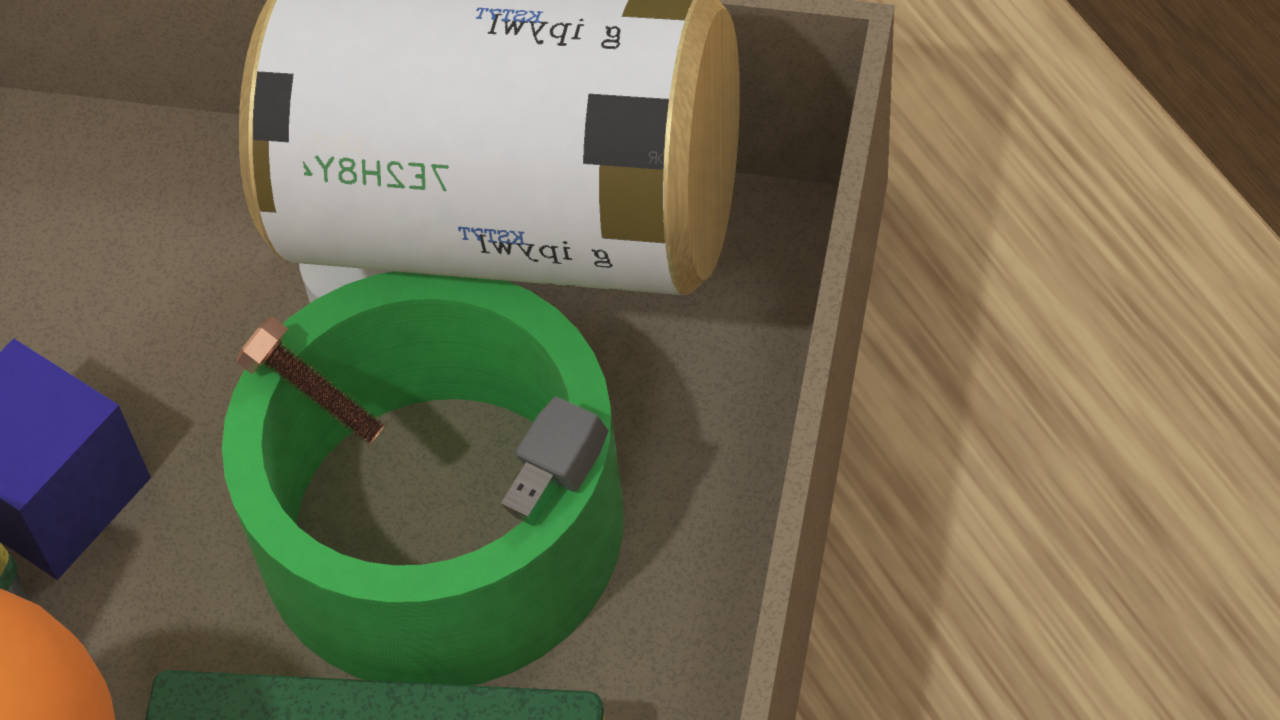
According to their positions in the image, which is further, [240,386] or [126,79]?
[126,79]

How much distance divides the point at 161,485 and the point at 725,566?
0.496 feet

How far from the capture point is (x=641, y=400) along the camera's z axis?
67.0cm

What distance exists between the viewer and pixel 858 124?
2.052ft

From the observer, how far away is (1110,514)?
2.122 ft

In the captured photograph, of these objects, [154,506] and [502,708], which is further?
[154,506]

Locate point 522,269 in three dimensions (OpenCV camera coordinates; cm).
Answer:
(-2.8, -2.2, 60.7)

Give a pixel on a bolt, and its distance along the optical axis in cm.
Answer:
(305,379), 61.9 cm

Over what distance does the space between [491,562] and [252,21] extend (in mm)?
188

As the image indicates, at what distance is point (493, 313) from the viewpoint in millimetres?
631

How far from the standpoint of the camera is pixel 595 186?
0.583m

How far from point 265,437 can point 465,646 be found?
7.1 centimetres

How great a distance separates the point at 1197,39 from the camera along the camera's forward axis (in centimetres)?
141.1

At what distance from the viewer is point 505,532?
0.651 m

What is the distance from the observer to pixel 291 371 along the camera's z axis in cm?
61.8

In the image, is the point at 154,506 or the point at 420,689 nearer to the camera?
the point at 420,689

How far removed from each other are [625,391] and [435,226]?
0.311ft

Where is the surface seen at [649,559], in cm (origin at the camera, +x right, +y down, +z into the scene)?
(0.2, 5.1, 64.4)
